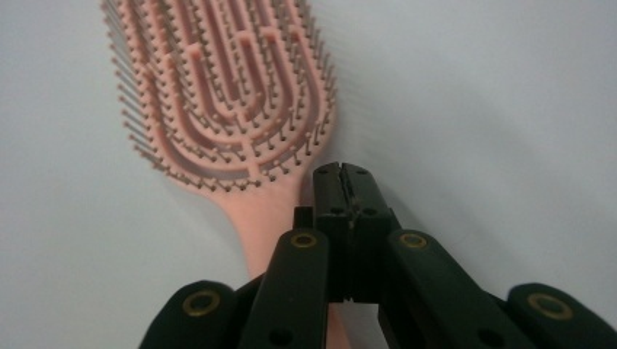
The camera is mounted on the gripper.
What's the z-distance of pixel (437,127) from the camera? Use a full sentence.
The distance from the camera to pixel (437,127) comes out to 0.126 m.
how far away is pixel (76,226) from the camera in this shot
Use a full sentence.
The camera sees pixel (76,226) at a depth of 0.116 m.
Is pixel (600,229) nearer the camera than pixel (246,47) is? Write 1 for yes and 0 for no.
0
Compute the norm of the vector from pixel (600,229) to pixel (437,127). Use a full sentence.
The estimated distance from pixel (437,127) to pixel (600,229) is 0.072 m.
Quick one: depth of pixel (479,130)? Use a full sentence.
The camera sees pixel (479,130) at a depth of 0.126 m.
Out of pixel (296,191) and pixel (475,151), which one is the farther away? Use a full sentence.
Of pixel (296,191) and pixel (475,151), the one sitting further away is pixel (475,151).
Any idea how far pixel (296,191) is from pixel (475,151)? Use a full sentence.
Measured in 3D, the distance from pixel (296,191) to pixel (475,151) is 0.076 m.
